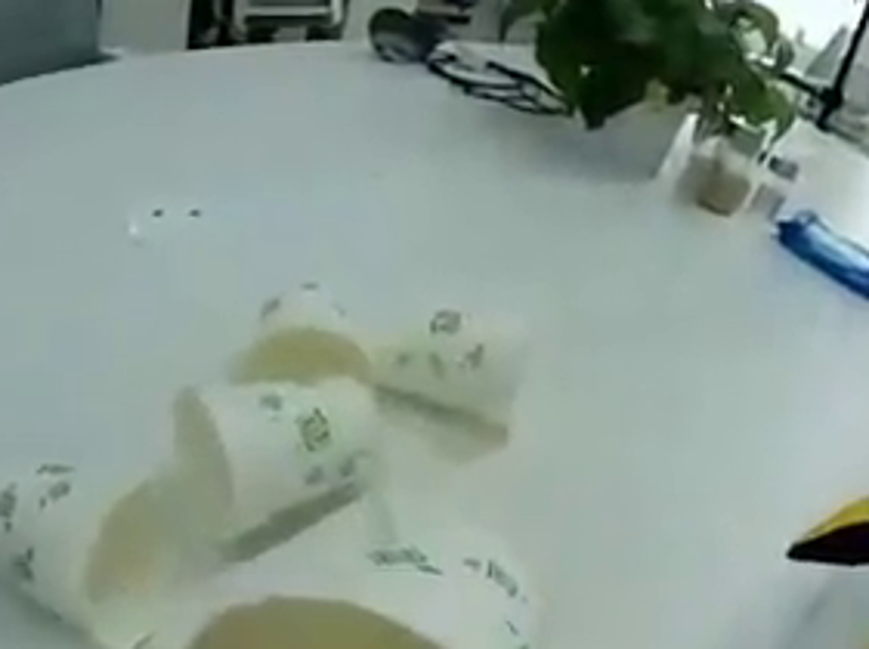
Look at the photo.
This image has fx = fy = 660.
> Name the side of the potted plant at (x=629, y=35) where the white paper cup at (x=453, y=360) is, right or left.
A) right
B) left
B
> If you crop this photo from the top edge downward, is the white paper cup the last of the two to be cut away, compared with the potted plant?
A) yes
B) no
A
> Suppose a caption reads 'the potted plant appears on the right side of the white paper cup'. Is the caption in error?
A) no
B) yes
A
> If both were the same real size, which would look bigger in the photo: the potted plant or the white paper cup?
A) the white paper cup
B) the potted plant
A
